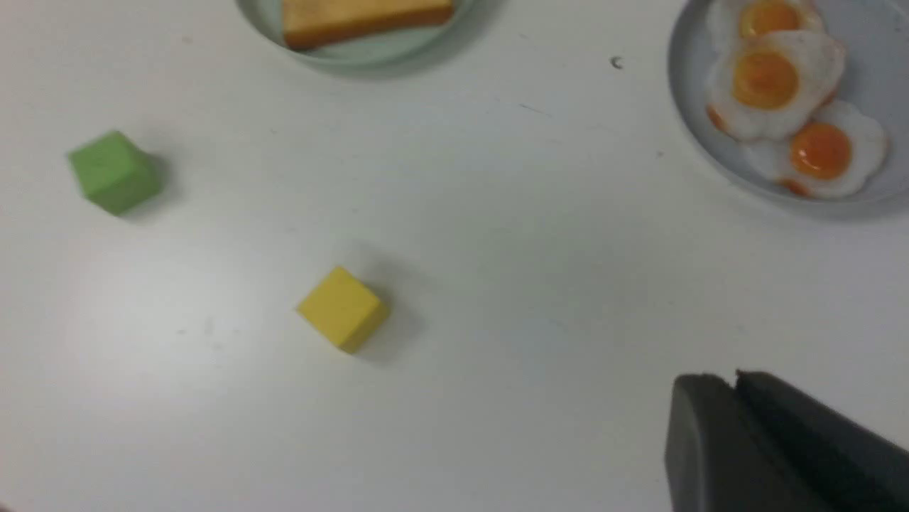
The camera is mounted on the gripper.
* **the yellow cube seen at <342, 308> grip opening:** 1.6 inches
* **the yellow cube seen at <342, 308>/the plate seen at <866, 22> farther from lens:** the plate
